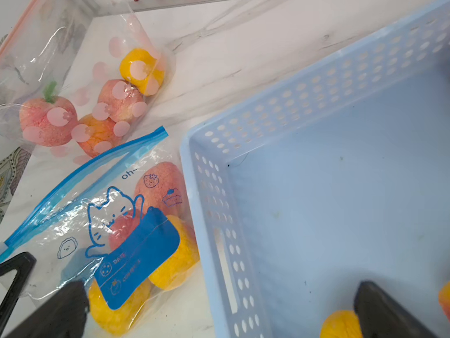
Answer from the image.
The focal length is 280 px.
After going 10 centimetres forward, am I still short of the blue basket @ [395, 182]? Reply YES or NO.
YES
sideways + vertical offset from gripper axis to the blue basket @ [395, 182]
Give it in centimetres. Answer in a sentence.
In the end effector's frame, pointing the fingers straight at the blue basket @ [395, 182] calls for a shift of 16.7 centimetres right and 6.1 centimetres down.
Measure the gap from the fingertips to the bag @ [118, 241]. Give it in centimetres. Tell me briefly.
Distance from the fingertips to the bag @ [118, 241]: 23.4 centimetres.
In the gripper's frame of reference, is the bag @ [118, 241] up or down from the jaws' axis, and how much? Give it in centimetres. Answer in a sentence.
In the tool frame, the vertical correction needed to align with the bag @ [118, 241] is 13.3 centimetres down.
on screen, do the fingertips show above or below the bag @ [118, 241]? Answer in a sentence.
The fingertips appear below the bag @ [118, 241] in the image.
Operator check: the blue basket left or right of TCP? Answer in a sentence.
The lateral correction needed for the blue basket is to the right.
